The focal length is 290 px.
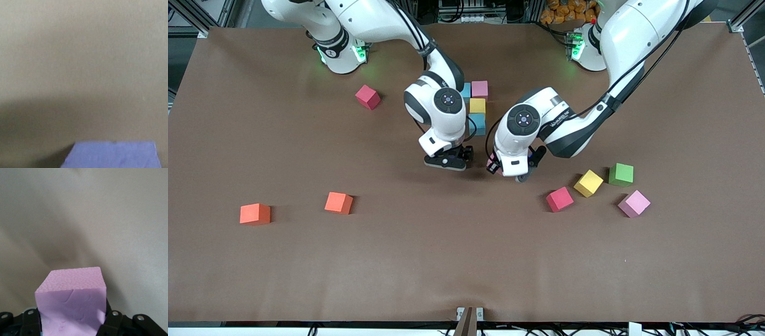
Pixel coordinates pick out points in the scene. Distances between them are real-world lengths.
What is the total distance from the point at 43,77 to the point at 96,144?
0.214ft

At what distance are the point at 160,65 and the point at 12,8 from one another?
119mm

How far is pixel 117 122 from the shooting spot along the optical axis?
22.0 cm

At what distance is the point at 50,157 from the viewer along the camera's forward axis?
0.230m

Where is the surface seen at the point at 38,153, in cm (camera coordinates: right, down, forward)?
(-3.4, 5.3, 23.2)

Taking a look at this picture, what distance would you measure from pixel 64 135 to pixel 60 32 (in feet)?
0.258

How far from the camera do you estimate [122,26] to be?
0.700 feet

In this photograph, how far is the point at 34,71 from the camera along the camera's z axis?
0.743ft

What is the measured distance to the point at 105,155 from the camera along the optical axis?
19.0cm

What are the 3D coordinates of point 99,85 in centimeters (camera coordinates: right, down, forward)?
(1.2, 0.1, 22.0)

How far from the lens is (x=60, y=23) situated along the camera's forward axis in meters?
0.220

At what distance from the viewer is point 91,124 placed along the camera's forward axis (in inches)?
8.79

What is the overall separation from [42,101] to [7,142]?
42 millimetres

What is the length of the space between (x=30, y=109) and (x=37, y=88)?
1.7cm

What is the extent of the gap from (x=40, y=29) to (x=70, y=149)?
94 millimetres

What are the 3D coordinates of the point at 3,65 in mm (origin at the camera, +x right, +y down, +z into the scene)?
(-59, -14, 230)

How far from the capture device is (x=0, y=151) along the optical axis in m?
0.236

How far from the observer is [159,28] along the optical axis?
0.209 meters
